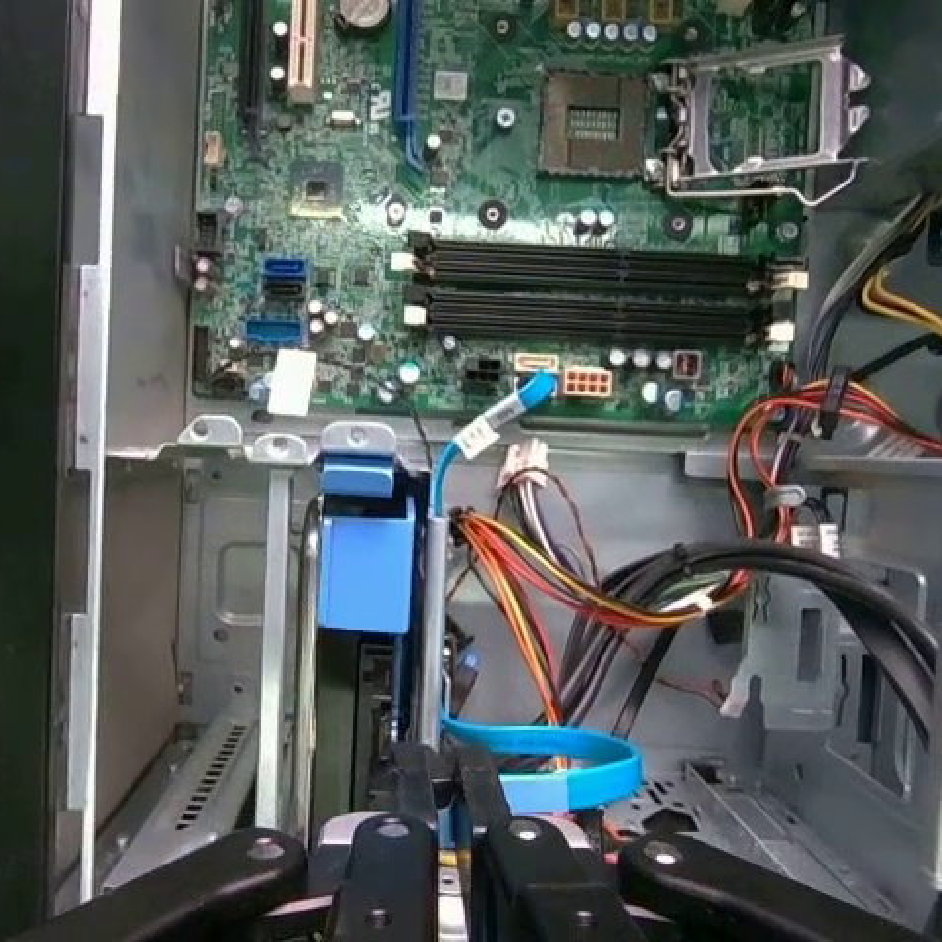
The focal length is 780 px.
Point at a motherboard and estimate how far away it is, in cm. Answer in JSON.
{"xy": [442, 210], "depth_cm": 31.4}
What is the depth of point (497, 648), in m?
0.34
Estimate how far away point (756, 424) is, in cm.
29.8
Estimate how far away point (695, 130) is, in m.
0.30
